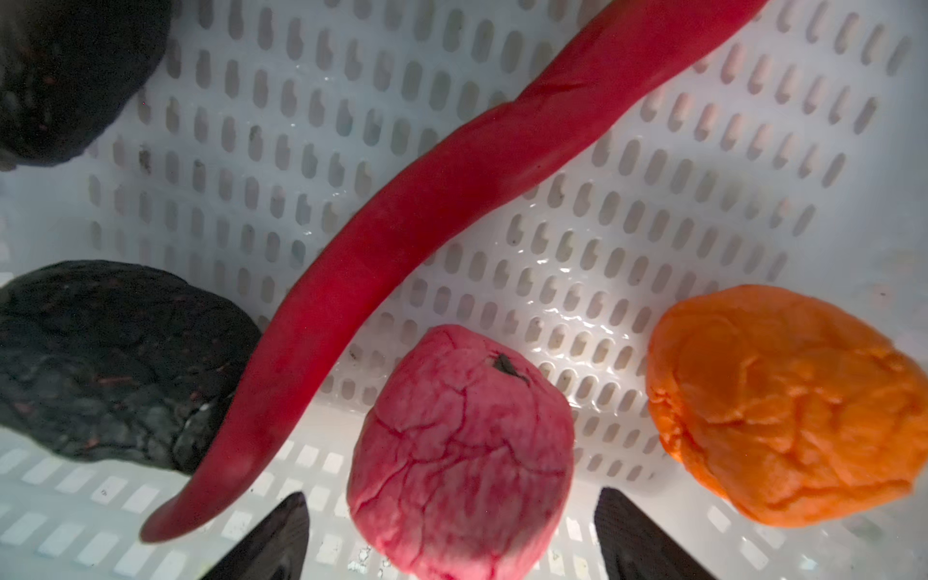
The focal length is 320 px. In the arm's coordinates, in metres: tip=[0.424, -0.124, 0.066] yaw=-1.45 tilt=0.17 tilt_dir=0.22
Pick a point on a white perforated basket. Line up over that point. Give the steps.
White perforated basket: at (759, 176)
Going straight down, the gripper lands at: (448, 505)
Offset right in the picture: about 0.109 m
Offset up in the picture: about 0.087 m
Picture right, in the arm's axes = (cos(yaw), sin(yaw)) = (cos(-1.45), sin(-1.45)) = (0.121, -0.993)
Picture up, in the arm's axes = (-sin(yaw), cos(yaw)) = (0.993, 0.121)
Move = offset right * picture right + offset up * picture up = 0.109 * (0.121, -0.993) + 0.087 * (0.993, 0.121) = (0.100, -0.098) m
Target = tip + move = (0.424, -0.124) + (0.100, -0.098) = (0.524, -0.222) m
Length of the move = sqrt(0.100^2 + (-0.098)^2) = 0.140 m
Lined up to begin with (within 0.02 m)? 0.140 >= 0.02, so no
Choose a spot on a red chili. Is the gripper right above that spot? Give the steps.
Red chili: at (645, 39)
Going straight down, the gripper lands at: (448, 505)
Offset right in the picture: about 0.053 m
Offset up in the picture: about 0.118 m
Picture right, in the arm's axes = (cos(yaw), sin(yaw)) = (cos(-1.45), sin(-1.45)) = (0.121, -0.993)
Picture up, in the arm's axes = (-sin(yaw), cos(yaw)) = (0.993, 0.121)
Move = offset right * picture right + offset up * picture up = 0.053 * (0.121, -0.993) + 0.118 * (0.993, 0.121) = (0.124, -0.038) m
Target = tip + move = (0.424, -0.124) + (0.124, -0.038) = (0.548, -0.162) m
Length of the move = sqrt(0.124^2 + (-0.038)^2) = 0.130 m
Lined up (within 0.02 m)? 0.130 >= 0.02, so no
